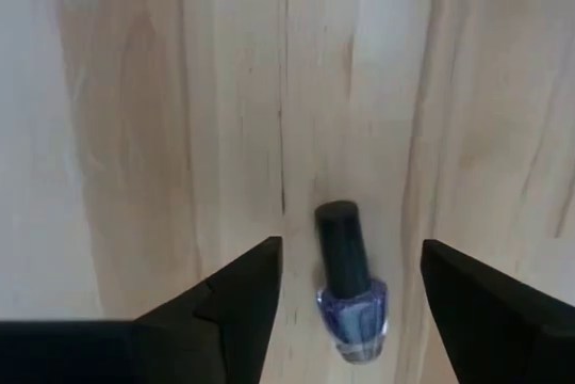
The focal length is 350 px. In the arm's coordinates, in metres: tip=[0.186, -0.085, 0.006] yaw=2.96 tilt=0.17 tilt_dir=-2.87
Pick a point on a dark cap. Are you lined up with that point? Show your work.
Dark cap: at (350, 287)
Spot straight below the gripper: (344, 237)
Offset right in the image ≈ 0.002 m
Offset up in the image ≈ -0.018 m
Image right, in the arm's axes = (cos(yaw), sin(yaw)) = (cos(2.96), sin(2.96)) = (-0.984, 0.181)
Image up, in the arm's axes = (-sin(yaw), cos(yaw)) = (-0.181, -0.984)
Move = offset right × image right + offset up × image up = 0.002 × (-0.984, 0.181) + (-0.018) × (-0.181, -0.984) = (0.001, 0.018) m
Target = tip + move = (0.186, -0.085) + (0.001, 0.018) = (0.187, -0.067) m
Length of the move = √(0.001² + 0.018²) = 0.018 m
Lined up (within 0.02 m)? 0.018 < 0.02, so yes
